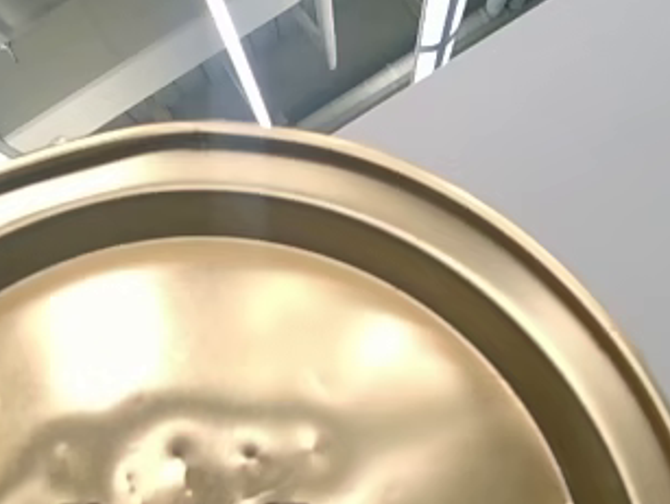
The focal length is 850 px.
Measured from the camera, point x=14, y=66 is 312 centimetres away.
Point x=73, y=20 lies at a distance from point x=535, y=25 of about 274 centimetres.
From the viewpoint of this photo, point x=383, y=125 is 60 centimetres away.
Relative to the camera, point x=535, y=25 sits at a depth of 60 centimetres.
From the lens, point x=73, y=20 is about 304 centimetres away.
Checking point x=125, y=90 against point x=81, y=22, the farther from the camera turns out to be point x=125, y=90.
Point x=660, y=334 lies at roughly 46 centimetres from the camera.
